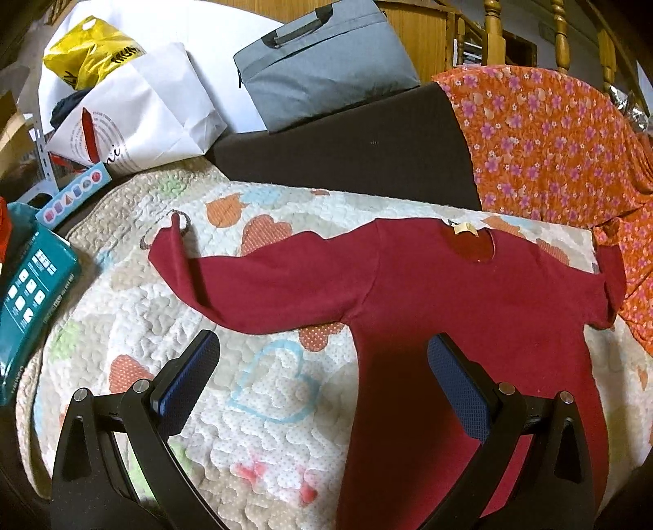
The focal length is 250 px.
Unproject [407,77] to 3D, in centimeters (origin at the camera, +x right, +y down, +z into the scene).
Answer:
(17.1, -38.3, 38.0)

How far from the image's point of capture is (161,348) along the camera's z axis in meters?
0.238

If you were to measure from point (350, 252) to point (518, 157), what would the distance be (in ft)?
1.393

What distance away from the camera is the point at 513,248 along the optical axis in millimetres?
338

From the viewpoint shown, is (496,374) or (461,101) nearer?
(496,374)

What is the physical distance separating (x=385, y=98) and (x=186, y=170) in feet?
1.617

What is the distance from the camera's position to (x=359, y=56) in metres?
0.374

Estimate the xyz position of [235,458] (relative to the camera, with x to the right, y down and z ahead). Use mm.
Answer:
(-79, 174, 169)

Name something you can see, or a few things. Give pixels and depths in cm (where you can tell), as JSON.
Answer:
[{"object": "quilted heart-pattern blanket", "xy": [245, 428], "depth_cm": 19.4}, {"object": "dark cushion", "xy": [347, 151], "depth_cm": 47.7}, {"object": "orange floral cloth", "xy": [551, 135]}]

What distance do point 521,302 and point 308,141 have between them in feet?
1.607

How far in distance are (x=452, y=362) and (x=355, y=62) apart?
21.28 inches

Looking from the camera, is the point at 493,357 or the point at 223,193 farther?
the point at 223,193

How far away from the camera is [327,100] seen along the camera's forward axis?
439mm

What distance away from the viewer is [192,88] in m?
0.434

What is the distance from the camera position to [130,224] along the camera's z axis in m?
0.405

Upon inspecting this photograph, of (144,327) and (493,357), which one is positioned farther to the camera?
(144,327)

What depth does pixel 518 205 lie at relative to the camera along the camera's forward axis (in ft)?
1.447

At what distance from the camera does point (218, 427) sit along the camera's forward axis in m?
0.191
